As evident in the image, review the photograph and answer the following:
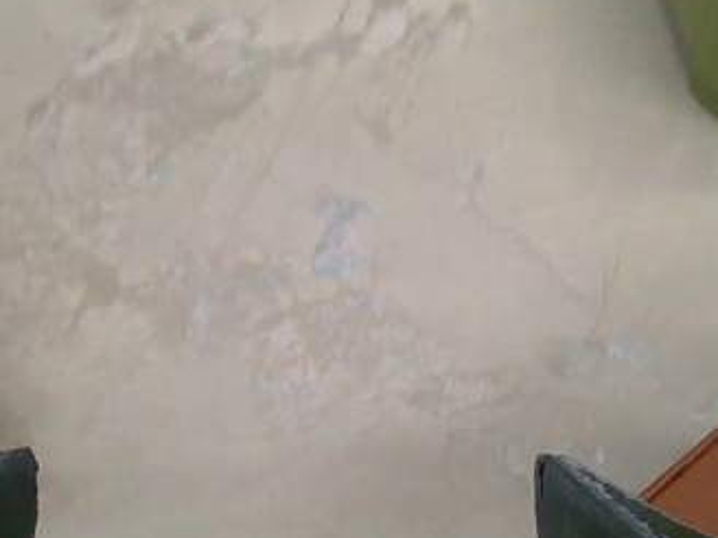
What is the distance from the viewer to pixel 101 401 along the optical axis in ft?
1.429

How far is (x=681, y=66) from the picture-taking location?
0.534 m

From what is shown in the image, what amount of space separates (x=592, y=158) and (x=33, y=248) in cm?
32.5

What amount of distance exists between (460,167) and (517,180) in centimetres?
3.3

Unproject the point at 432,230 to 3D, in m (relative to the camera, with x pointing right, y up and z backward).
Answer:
(0.040, 0.021, -0.480)

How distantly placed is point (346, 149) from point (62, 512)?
0.844 ft

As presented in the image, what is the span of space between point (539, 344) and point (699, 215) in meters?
0.122

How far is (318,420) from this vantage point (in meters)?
0.426

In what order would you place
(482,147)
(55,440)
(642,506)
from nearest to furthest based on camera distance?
(642,506) < (55,440) < (482,147)

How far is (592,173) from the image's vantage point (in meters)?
0.496

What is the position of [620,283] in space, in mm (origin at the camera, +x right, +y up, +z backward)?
(139, -8, -459)

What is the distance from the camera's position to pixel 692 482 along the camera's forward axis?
0.620 ft

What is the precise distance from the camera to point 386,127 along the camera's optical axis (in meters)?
0.518

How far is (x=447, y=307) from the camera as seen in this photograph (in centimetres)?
45.6

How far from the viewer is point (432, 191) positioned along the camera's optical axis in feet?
1.619

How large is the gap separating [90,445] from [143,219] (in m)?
0.136

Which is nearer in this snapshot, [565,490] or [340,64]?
[565,490]

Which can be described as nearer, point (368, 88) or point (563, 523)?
point (563, 523)

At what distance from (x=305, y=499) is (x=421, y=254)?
149 mm

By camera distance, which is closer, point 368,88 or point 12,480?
point 12,480

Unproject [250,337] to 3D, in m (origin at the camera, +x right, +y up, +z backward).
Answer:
(-0.058, -0.037, -0.451)

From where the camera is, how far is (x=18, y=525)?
13.4 centimetres

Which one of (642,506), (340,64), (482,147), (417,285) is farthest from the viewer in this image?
(340,64)
